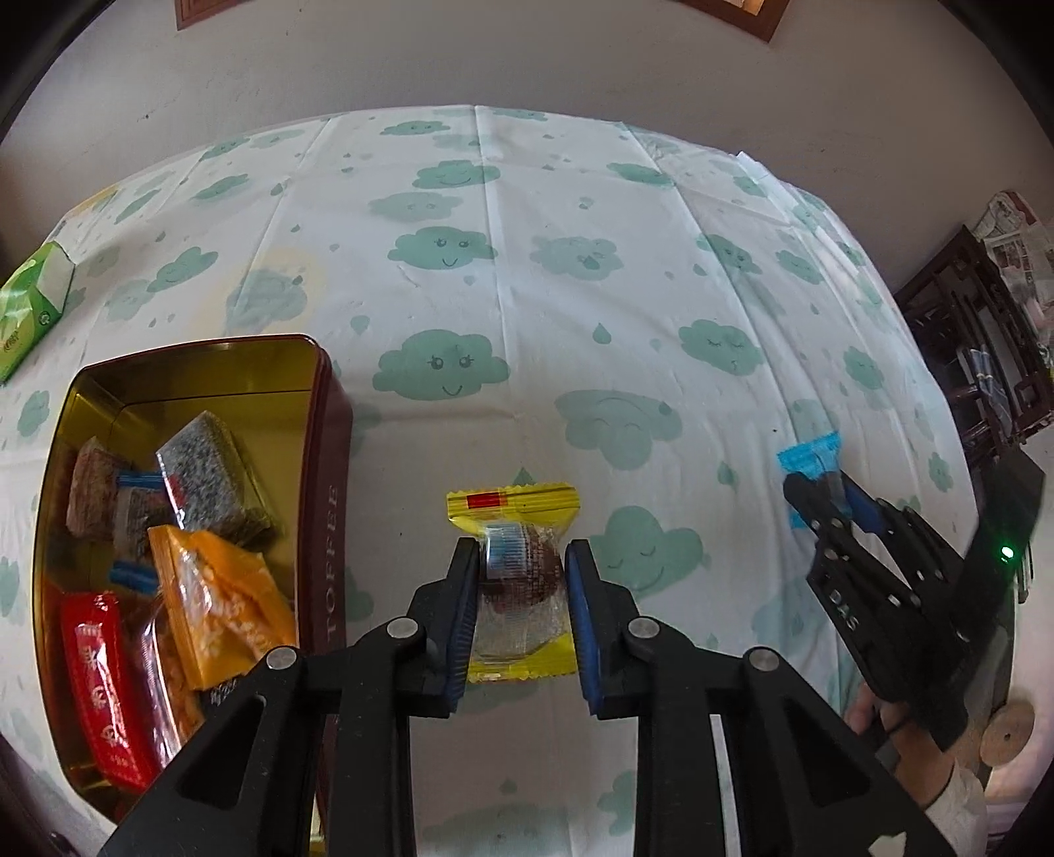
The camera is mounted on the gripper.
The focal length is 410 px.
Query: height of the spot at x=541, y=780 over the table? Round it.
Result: 0.00 m
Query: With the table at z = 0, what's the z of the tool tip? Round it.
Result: 0.04 m
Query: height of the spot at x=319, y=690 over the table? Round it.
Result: 0.10 m
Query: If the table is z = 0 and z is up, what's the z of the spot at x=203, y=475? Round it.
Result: 0.03 m
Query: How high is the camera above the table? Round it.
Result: 0.18 m
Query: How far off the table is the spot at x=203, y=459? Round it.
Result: 0.03 m
